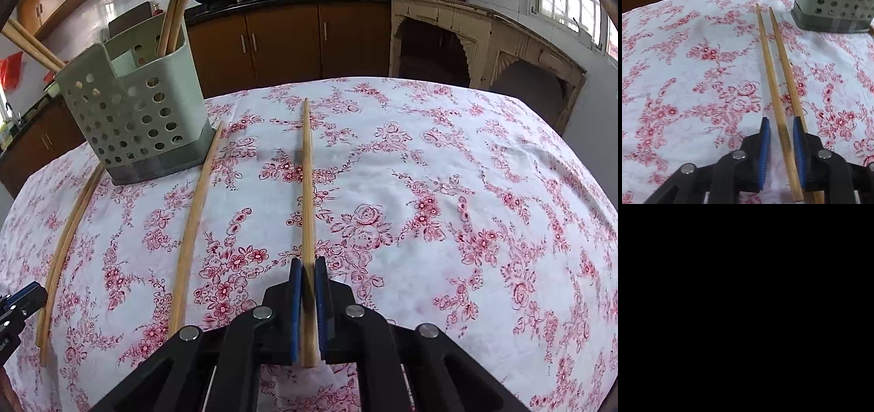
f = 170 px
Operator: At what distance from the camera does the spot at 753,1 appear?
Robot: Its depth is about 25.5 centimeters.
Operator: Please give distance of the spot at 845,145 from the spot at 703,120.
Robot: My estimate is 12.2 centimeters.
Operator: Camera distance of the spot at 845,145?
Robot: 12.0 centimeters or so.
